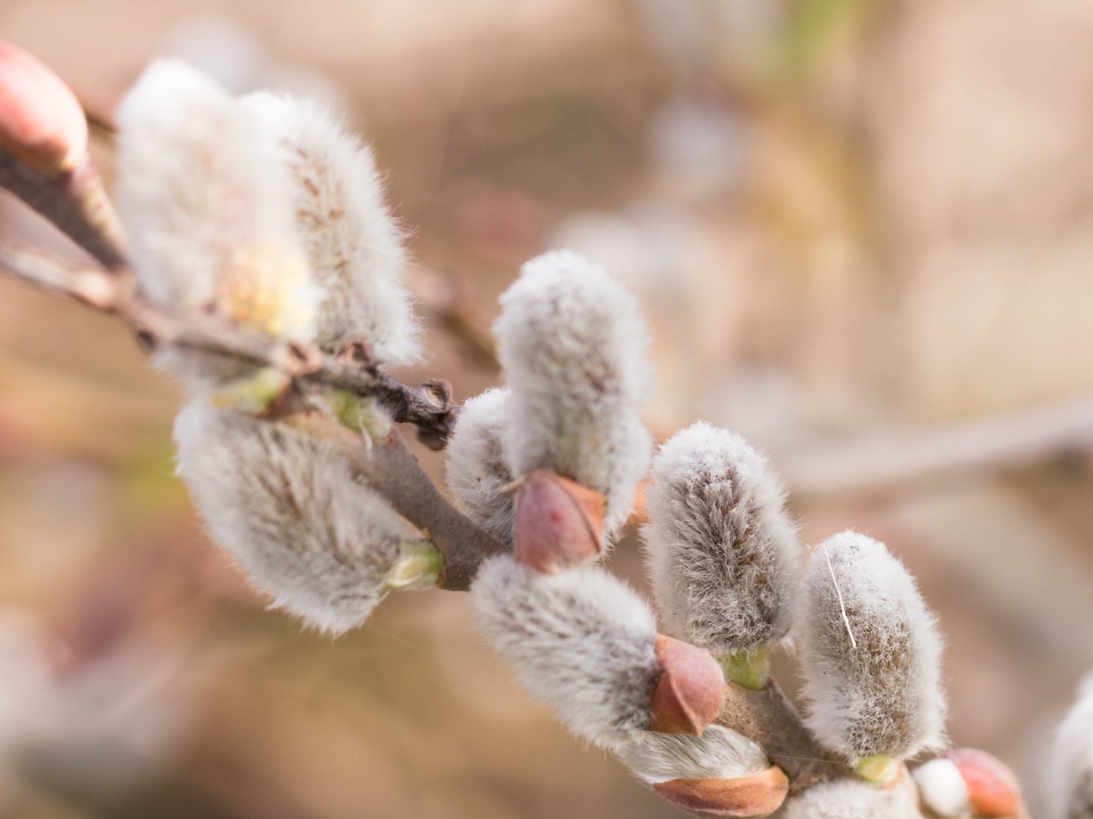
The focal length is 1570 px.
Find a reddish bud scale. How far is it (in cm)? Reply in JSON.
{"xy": [22, 103], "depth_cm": 9.4}
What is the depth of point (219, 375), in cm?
9.7
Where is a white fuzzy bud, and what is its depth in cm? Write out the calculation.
Pixel: (210, 207)
Opposite edges: (151, 66), (263, 331)
Size in pixels = √((263 - 151)² + (331 - 66)²) = 288 px
True size ≈ 1.7 cm
Depth = focal length · true size / size in pixels = 1570 · 1.7 / 288 = 9.3 cm
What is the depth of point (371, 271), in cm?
10.3
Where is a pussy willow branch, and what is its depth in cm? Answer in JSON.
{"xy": [435, 509], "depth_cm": 10.9}
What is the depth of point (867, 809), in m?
0.114
